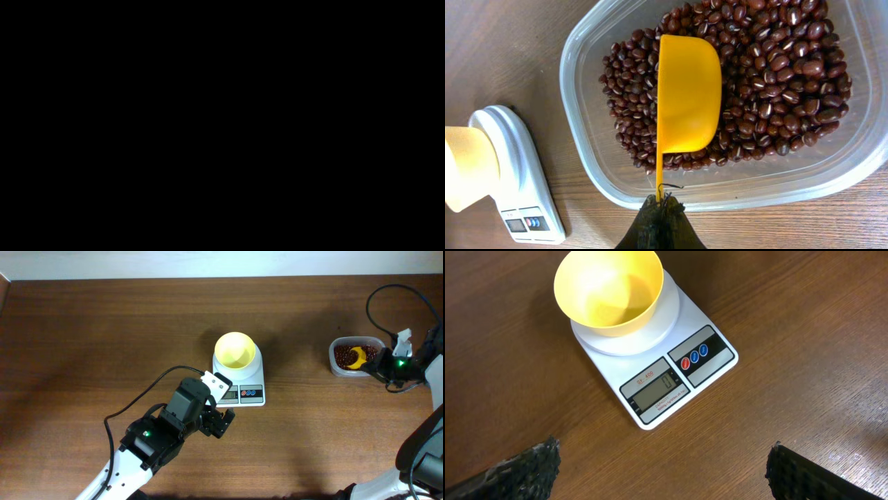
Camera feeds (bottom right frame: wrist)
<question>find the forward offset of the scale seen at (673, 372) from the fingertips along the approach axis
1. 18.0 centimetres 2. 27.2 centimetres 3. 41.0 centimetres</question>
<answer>1</answer>
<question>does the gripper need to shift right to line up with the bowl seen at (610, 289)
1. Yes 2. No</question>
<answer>2</answer>
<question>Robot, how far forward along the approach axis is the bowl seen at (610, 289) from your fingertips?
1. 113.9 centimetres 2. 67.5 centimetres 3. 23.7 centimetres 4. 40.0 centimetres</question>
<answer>3</answer>
